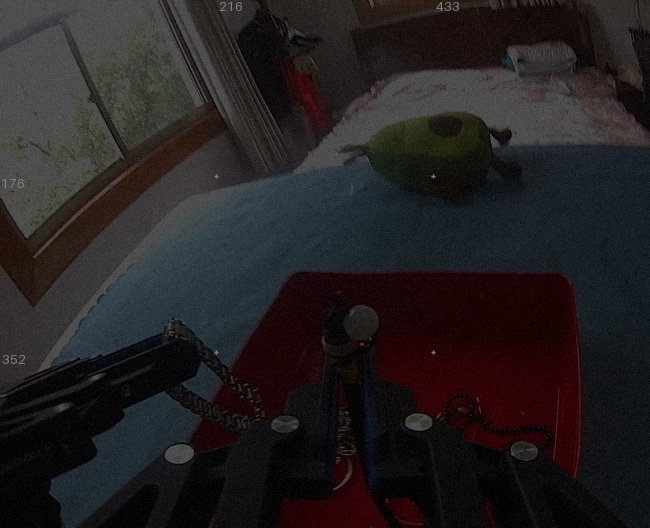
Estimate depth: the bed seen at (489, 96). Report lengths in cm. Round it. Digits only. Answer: 159
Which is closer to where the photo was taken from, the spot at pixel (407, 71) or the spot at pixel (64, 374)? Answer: spot at pixel (64, 374)
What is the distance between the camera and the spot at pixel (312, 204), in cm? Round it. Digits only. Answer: 59
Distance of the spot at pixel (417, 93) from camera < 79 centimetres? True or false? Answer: false
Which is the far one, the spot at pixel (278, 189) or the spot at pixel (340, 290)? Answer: spot at pixel (278, 189)
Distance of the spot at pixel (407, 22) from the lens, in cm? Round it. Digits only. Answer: 203
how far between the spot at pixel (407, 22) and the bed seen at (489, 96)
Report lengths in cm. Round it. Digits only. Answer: 101
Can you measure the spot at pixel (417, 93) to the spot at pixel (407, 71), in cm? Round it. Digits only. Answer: 57
